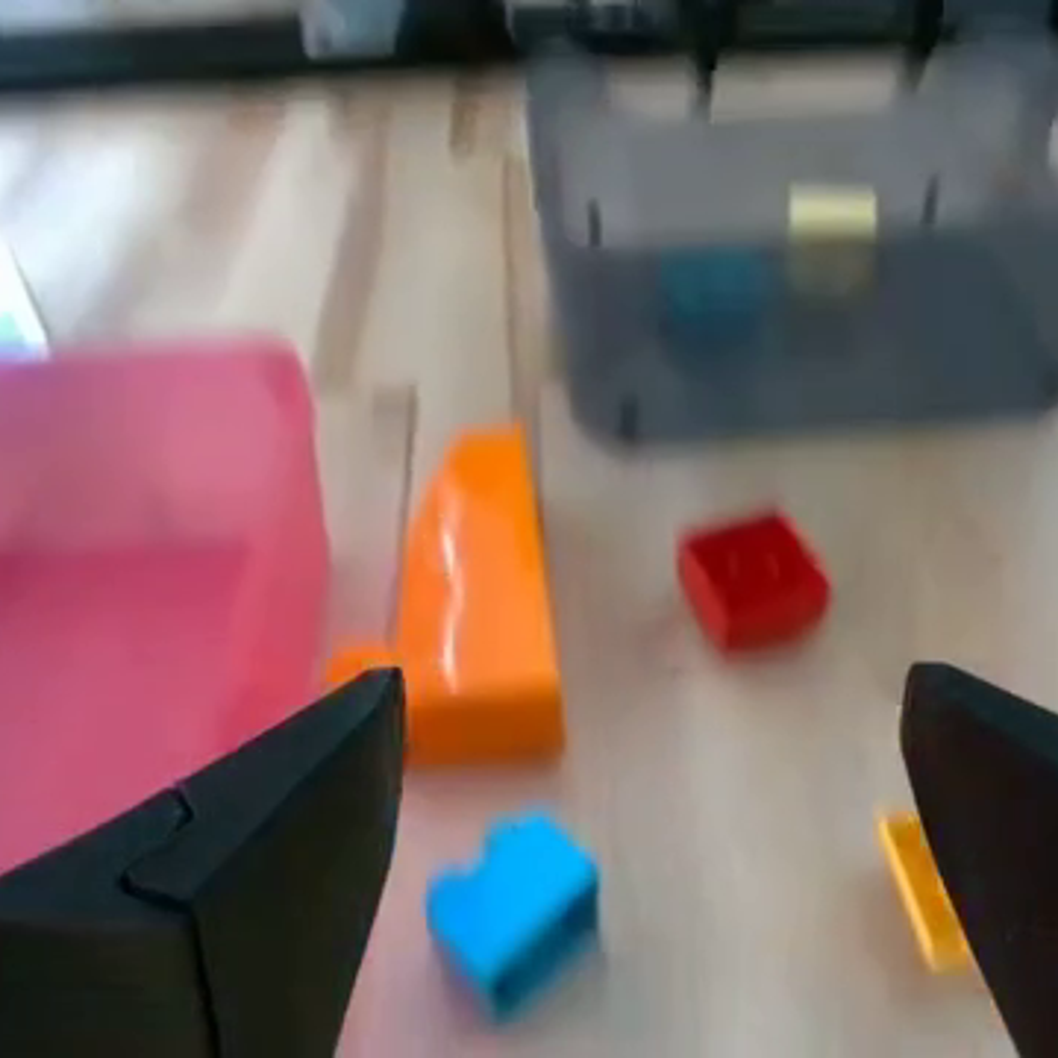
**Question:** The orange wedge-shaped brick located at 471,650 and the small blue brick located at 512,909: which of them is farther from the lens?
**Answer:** orange wedge-shaped brick

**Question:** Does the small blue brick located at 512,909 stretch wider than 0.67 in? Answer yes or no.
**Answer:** yes

